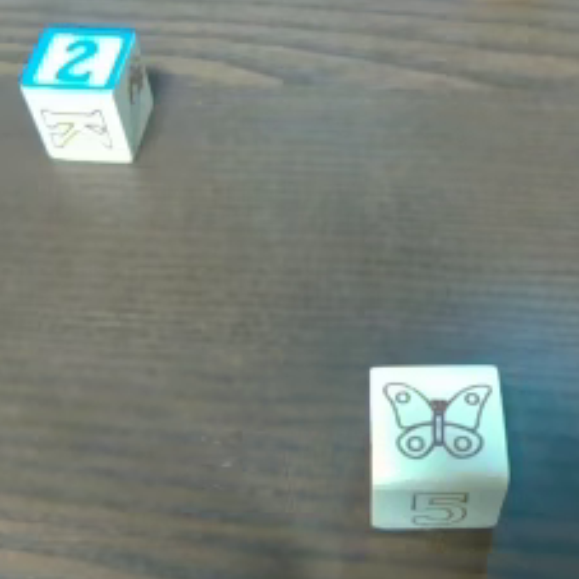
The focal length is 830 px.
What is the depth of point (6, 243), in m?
0.255
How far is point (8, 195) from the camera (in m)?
0.266
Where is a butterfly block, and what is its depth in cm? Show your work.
Pixel: (85, 80)
Endpoints: (86, 26), (86, 159)
Apparent size = 159 - 26 = 133 px
True size: about 4.2 cm
Depth = focal length * true size / apparent size = 830 * 4.2 / 133 = 26.2 cm
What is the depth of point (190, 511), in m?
0.207
